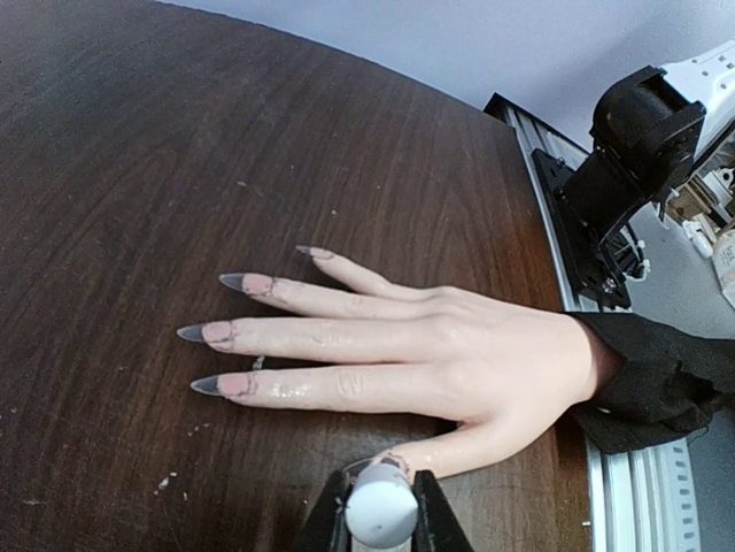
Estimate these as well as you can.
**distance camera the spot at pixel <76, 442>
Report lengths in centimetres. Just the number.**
10.3

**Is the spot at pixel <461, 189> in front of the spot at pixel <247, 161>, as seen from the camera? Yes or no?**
no

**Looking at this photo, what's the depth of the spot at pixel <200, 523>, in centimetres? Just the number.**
10.7

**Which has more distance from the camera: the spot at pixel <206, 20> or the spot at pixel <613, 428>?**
spot at pixel <206, 20>

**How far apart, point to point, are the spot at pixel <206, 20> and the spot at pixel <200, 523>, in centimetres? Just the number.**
44.4

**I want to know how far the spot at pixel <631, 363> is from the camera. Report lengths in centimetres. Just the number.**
16.4

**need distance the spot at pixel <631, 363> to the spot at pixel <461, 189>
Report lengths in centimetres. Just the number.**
17.8

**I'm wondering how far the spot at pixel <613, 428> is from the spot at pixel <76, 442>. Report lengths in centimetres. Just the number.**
25.8

